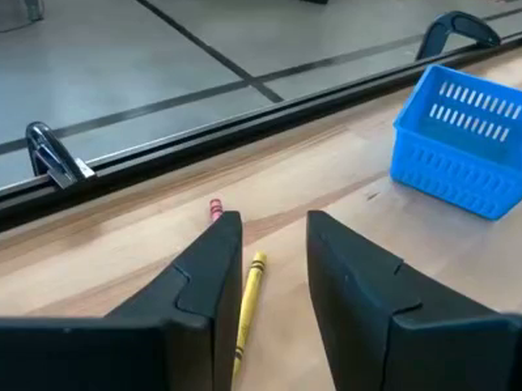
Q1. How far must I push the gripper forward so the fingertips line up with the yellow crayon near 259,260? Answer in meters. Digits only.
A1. 0.146

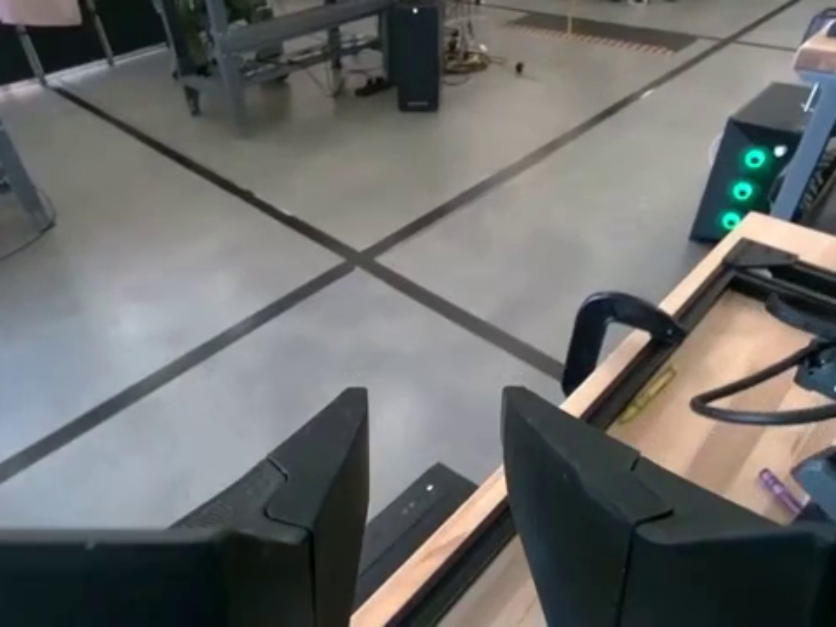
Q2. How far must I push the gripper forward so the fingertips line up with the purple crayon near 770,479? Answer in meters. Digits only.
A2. 0.272

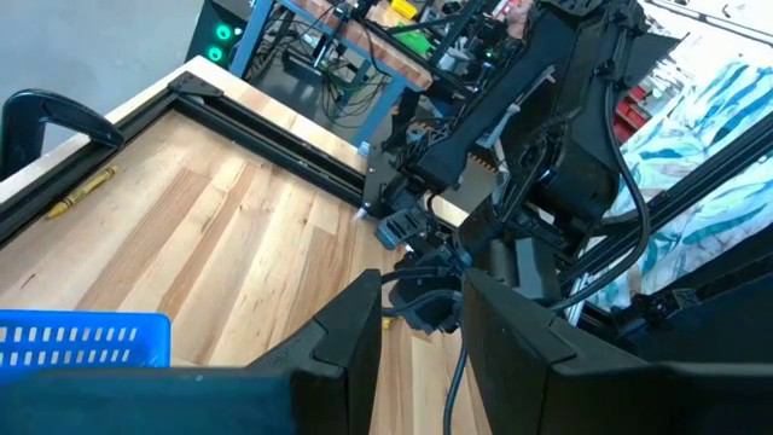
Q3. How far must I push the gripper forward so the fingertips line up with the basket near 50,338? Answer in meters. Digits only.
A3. 0.123

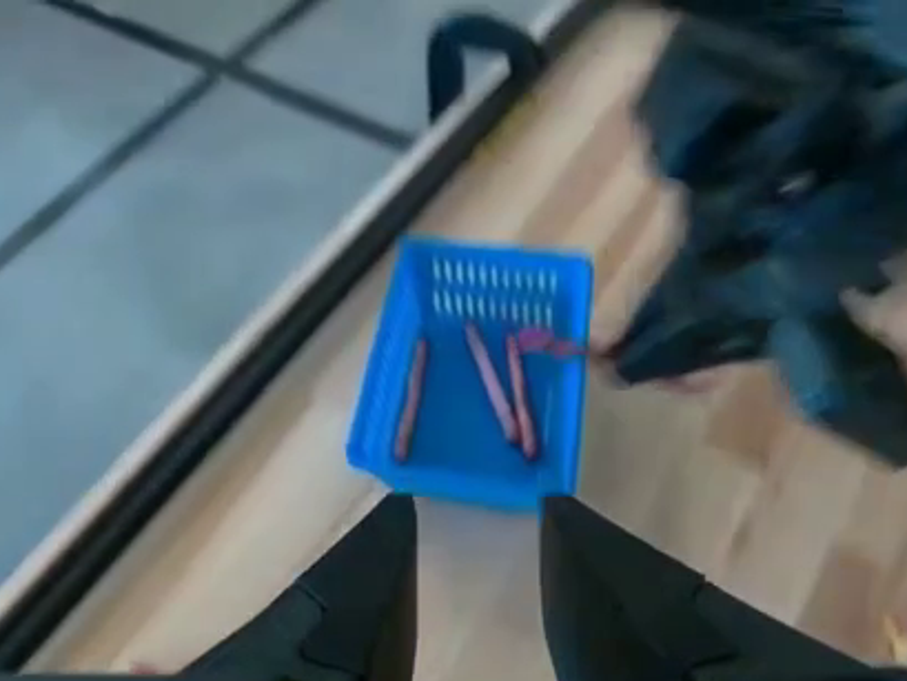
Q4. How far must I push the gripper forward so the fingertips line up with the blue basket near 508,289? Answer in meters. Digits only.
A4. 0.341

